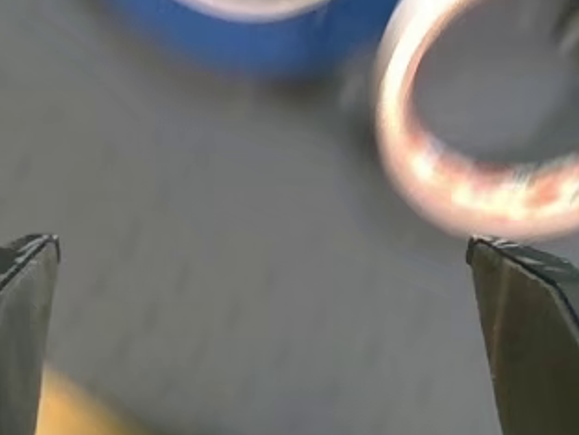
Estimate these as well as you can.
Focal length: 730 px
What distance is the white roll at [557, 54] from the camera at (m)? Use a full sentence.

The camera depth at the white roll at [557, 54] is 0.222 meters.

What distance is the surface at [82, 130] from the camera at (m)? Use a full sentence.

The camera depth at the surface at [82, 130] is 0.253 meters.

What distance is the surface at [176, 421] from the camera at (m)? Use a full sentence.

The camera depth at the surface at [176, 421] is 0.308 meters.

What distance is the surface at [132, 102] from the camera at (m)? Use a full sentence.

The camera depth at the surface at [132, 102] is 0.246 meters.

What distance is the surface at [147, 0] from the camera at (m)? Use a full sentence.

The camera depth at the surface at [147, 0] is 0.216 meters.

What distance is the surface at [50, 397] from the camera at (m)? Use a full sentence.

The camera depth at the surface at [50, 397] is 0.296 meters.

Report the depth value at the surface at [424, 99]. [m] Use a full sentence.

The surface at [424, 99] has a depth from the camera of 0.233 meters.

